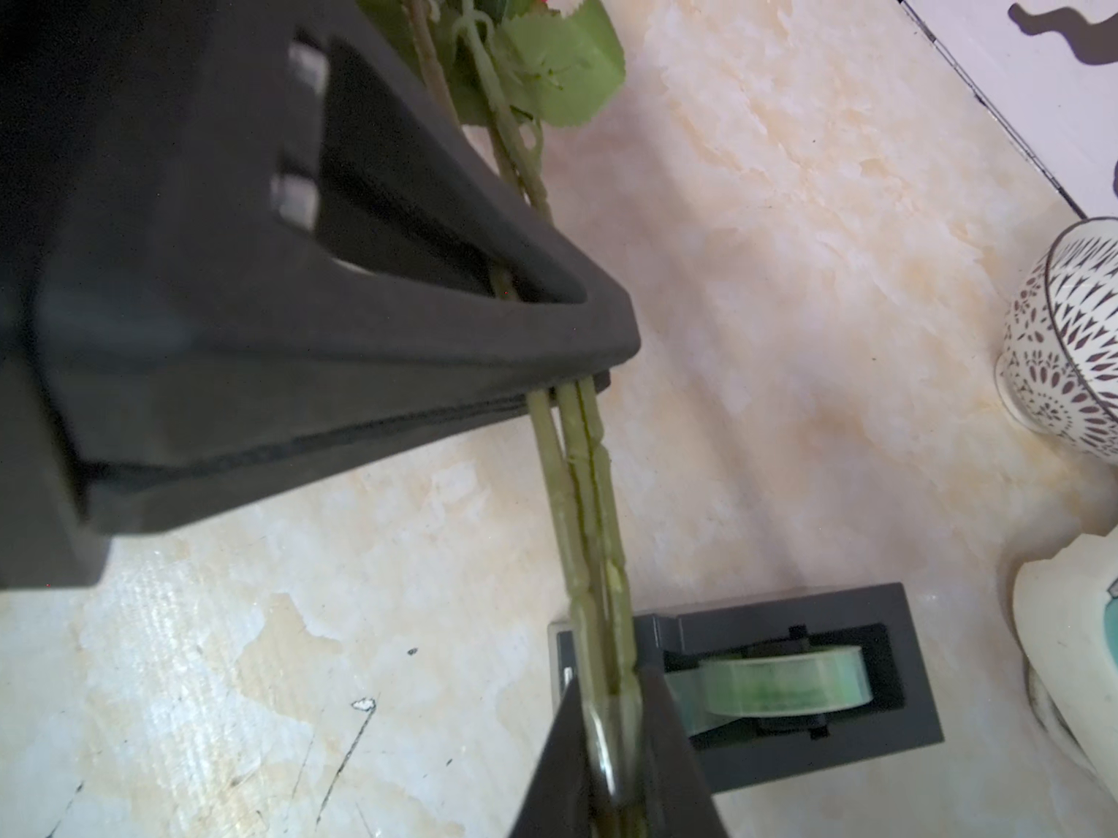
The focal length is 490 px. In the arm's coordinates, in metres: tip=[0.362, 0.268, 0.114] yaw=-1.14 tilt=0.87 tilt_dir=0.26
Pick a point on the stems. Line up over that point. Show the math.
Stems: at (585, 532)
Spot straight below the gripper: (620, 702)
Error right in the picture ≈ -0.010 m
Error up in the picture ≈ 0.027 m
Picture right, in the arm's axes = (cos(yaw), sin(yaw)) = (cos(-1.14), sin(-1.14)) = (0.418, -0.909)
Picture up, in the arm's axes = (-sin(yaw), cos(yaw)) = (0.909, 0.418)
Move = error right × picture right + error up × picture up = -0.010 × (0.418, -0.909) + 0.027 × (0.909, 0.418) = (0.020, 0.020) m
Target = tip + move = (0.362, 0.268) + (0.020, 0.020) = (0.382, 0.288) m
Length of the move = √(0.020² + 0.020²) = 0.028 m
Already lined up (within 0.02 m)? 0.028 ≥ 0.02, so no
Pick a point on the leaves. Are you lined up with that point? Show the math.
Leaves: at (564, 69)
Spot straight below the gripper: (620, 702)
Error right in the picture ≈ -0.019 m
Error up in the picture ≈ 0.141 m
Picture right, in the arm's axes = (cos(yaw), sin(yaw)) = (cos(-1.14), sin(-1.14)) = (0.418, -0.909)
Picture up, in the arm's axes = (-sin(yaw), cos(yaw)) = (0.909, 0.418)
Move = error right × picture right + error up × picture up = -0.019 × (0.418, -0.909) + 0.141 × (0.909, 0.418) = (0.120, 0.076) m
Target = tip + move = (0.362, 0.268) + (0.120, 0.076) = (0.482, 0.344) m
Length of the move = √(0.120² + 0.076²) = 0.142 m
Lined up (within 0.02 m)? 0.142 ≥ 0.02, so no
